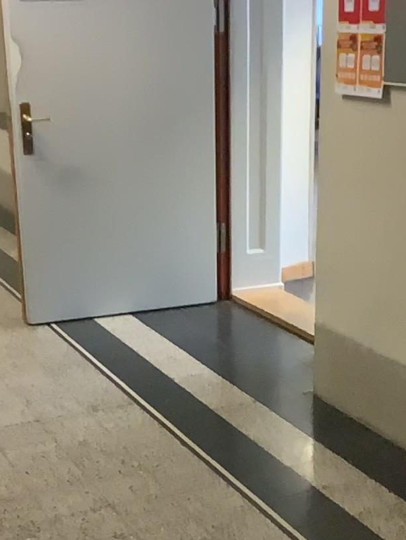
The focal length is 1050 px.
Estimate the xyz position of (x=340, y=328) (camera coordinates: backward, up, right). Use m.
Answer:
(-4.02, -0.23, 0.53)

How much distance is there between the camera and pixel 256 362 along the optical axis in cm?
456

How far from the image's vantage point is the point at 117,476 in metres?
3.45

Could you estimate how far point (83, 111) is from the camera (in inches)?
199

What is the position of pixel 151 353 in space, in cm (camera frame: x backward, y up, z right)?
(-468, -37, -23)

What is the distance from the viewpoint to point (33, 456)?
361 cm

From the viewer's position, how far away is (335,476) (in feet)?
11.3

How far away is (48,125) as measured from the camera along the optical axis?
16.3 ft

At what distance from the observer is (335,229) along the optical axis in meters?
3.95

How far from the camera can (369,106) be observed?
3.65m

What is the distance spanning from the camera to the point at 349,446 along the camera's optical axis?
3695 mm
